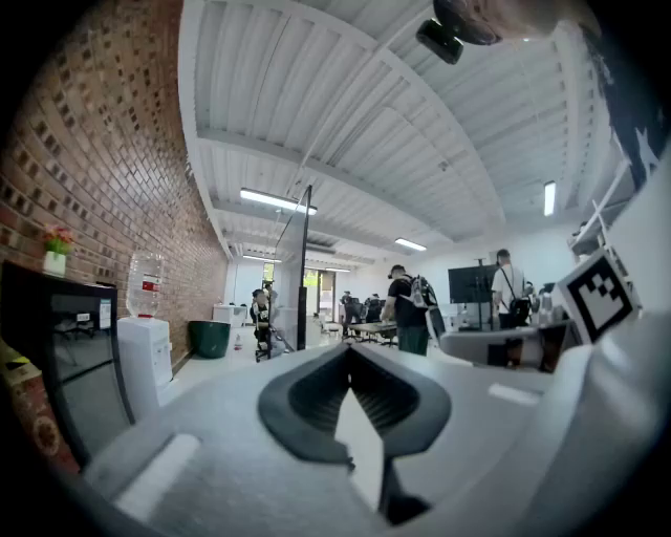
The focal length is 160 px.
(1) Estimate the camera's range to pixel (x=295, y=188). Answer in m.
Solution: 2.15 m
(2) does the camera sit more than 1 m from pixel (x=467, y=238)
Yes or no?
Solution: yes
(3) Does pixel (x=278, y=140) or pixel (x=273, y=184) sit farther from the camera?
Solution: pixel (x=273, y=184)
